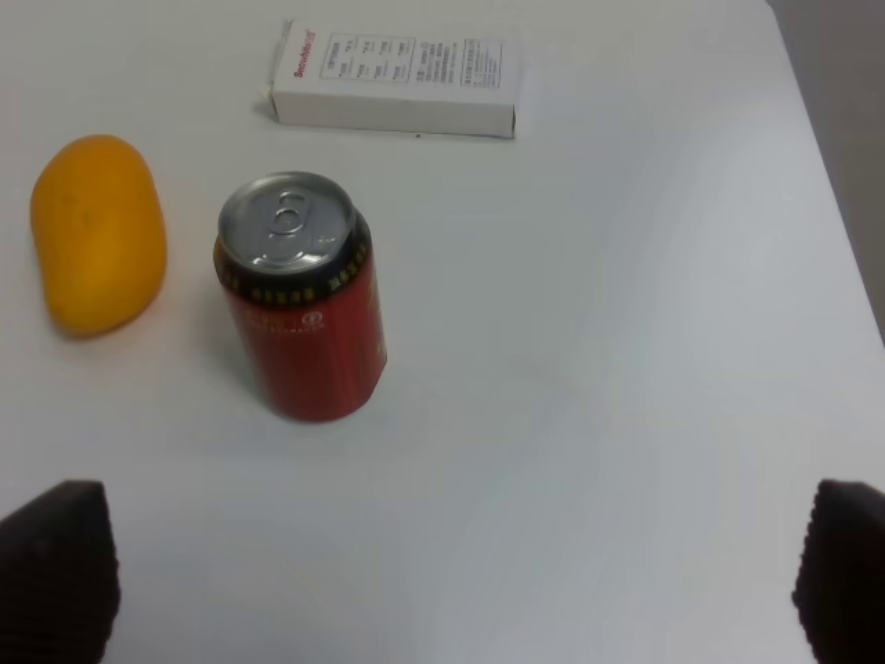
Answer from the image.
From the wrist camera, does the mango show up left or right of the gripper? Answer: left
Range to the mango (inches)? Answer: 16.6 inches
